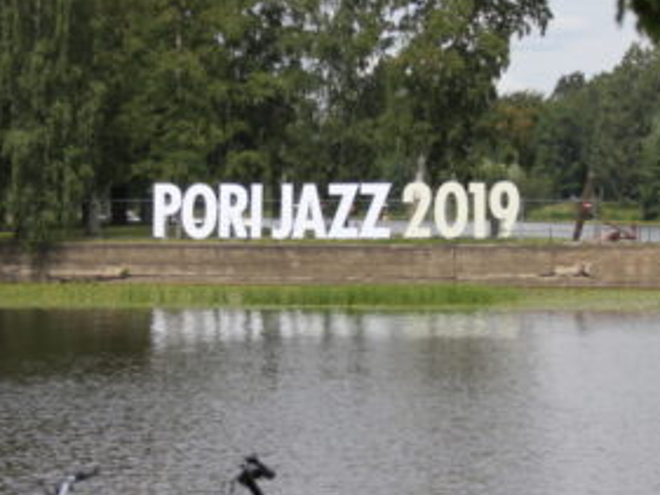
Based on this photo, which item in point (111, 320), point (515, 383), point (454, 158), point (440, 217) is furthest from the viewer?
point (454, 158)

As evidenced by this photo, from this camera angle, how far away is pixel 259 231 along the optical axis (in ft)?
218

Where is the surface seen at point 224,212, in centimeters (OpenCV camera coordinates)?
(-389, -129, 6742)

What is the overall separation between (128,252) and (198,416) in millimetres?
33305

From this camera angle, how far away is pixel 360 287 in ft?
204

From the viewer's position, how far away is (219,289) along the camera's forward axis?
6246 cm

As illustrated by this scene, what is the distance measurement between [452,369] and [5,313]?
69.2 ft

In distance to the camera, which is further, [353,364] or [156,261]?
[156,261]

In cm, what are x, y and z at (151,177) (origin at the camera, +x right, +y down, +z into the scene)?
(-755, -298, 7753)

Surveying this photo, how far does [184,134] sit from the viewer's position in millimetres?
76303

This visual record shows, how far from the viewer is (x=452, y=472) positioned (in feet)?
86.5

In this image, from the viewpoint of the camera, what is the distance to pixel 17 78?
63.9 metres

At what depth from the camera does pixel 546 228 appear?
73.9m

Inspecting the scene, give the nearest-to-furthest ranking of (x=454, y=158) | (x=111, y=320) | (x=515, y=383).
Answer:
1. (x=515, y=383)
2. (x=111, y=320)
3. (x=454, y=158)

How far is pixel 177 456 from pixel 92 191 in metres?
42.1

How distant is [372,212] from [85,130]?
10.6 metres

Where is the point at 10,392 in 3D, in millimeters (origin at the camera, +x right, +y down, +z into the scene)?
(-6241, 2845, 35741)

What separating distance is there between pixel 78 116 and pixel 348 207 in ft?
33.6

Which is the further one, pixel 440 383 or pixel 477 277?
pixel 477 277

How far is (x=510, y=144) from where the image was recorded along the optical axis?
76.6m

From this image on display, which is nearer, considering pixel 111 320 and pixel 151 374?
pixel 151 374

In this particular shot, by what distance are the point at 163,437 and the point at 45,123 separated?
36157 mm

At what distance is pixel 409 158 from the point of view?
78.1 metres
